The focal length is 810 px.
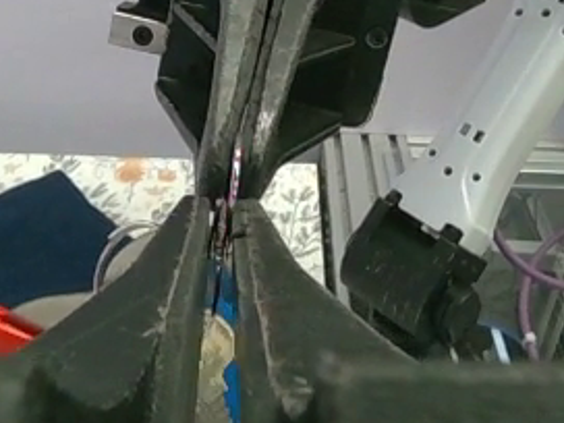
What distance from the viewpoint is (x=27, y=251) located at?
67.7 cm

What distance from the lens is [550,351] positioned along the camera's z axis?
66.4cm

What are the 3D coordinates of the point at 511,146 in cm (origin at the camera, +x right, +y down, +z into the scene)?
(14.7, -4.3, 52.7)

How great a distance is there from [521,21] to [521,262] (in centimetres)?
24.6

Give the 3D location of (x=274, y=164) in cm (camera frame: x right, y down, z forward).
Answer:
(-0.2, -1.0, 17.5)

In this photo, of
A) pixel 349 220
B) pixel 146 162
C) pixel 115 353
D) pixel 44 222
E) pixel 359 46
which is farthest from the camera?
pixel 146 162

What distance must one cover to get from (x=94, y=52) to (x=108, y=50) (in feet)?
0.051

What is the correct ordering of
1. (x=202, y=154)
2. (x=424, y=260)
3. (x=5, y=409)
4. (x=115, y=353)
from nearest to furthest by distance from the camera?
(x=5, y=409), (x=115, y=353), (x=202, y=154), (x=424, y=260)

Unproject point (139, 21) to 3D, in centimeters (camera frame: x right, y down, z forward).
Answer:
(-4.0, -5.3, 22.2)

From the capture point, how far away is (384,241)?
1.781 feet

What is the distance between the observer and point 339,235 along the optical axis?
2.480 ft

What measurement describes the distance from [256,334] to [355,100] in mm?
141

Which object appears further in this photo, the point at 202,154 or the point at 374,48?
the point at 374,48

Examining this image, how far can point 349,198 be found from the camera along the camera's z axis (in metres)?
0.799

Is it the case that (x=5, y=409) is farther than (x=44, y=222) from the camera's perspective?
No

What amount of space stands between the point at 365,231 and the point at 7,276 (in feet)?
0.993

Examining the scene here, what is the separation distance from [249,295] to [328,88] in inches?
4.91

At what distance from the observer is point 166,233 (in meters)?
0.124

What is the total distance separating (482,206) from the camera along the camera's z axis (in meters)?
0.525

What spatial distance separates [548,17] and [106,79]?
1.558ft

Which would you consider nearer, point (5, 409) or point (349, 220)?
point (5, 409)

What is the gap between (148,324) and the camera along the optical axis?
3.50 inches

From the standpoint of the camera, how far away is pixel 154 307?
94 mm
